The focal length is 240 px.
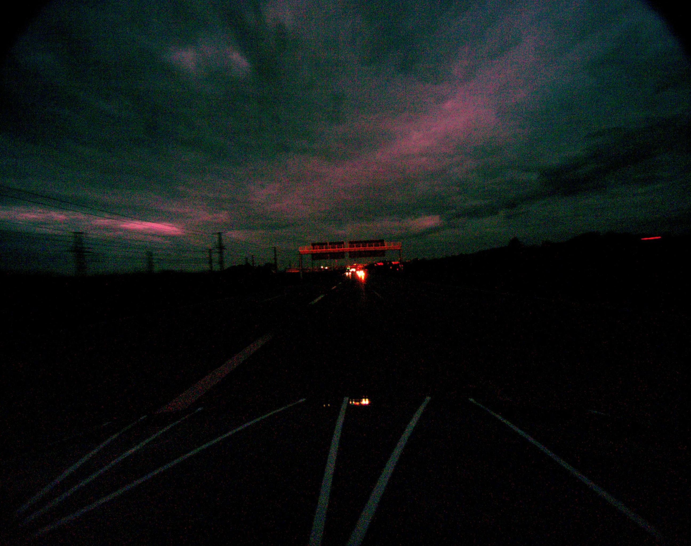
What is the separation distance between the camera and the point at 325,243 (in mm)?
60485

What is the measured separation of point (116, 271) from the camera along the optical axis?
16117 millimetres

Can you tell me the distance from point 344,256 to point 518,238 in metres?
53.2

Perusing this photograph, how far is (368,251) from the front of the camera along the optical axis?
194 ft

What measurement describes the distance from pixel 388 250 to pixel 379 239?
353cm

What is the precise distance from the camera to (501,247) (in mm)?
78161

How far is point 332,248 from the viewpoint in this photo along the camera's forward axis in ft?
194

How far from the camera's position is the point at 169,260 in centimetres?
5384

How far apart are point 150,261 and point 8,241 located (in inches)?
1290

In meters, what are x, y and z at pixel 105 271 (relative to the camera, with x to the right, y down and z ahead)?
(-17.45, -0.35, 17.58)

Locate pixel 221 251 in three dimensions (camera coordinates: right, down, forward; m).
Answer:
(-29.53, -5.77, 57.32)

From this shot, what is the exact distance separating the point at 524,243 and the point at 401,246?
29.0 metres

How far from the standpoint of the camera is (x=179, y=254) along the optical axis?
49265mm

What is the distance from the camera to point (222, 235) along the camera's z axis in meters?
57.8

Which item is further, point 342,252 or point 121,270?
point 342,252

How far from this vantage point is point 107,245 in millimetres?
30273

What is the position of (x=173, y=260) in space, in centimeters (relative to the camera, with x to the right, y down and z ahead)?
(-3845, -342, 5394)

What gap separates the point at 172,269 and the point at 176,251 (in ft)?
85.1

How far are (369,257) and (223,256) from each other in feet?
115
